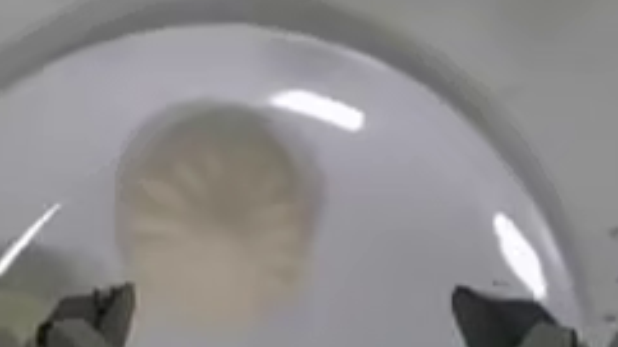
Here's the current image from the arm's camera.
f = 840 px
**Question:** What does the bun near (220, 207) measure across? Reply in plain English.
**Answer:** To fit around the bun near (220, 207), the fingers should spread 8.6 cm.

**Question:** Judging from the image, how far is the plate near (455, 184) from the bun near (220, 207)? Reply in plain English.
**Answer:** Straight-line distance, the plate near (455, 184) to the bun near (220, 207): 10.4 cm.

